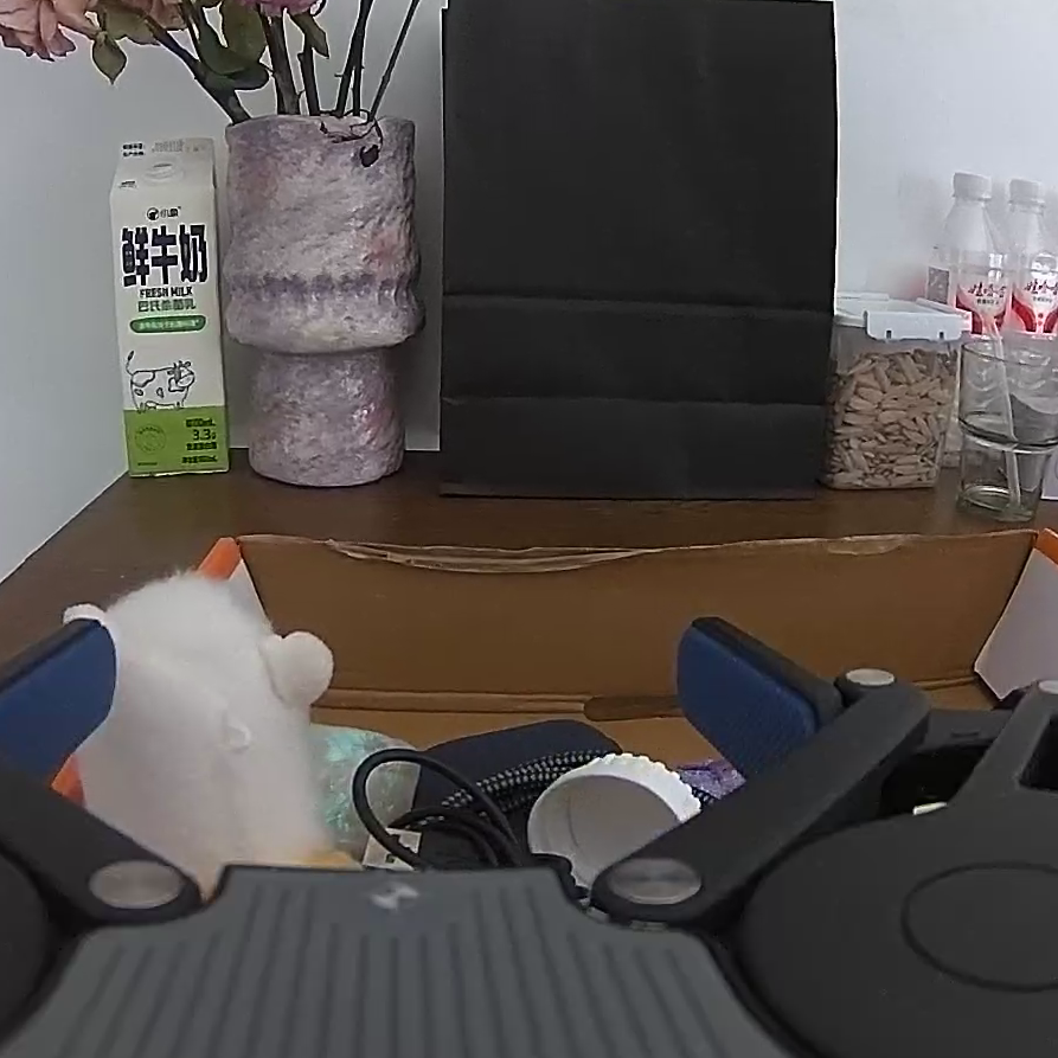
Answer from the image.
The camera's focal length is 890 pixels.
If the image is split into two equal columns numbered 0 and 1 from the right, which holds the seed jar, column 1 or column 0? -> Column 0.
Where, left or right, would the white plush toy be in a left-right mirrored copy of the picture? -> Right.
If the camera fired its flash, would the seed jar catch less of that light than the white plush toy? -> Yes.
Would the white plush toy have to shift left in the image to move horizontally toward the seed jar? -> No.
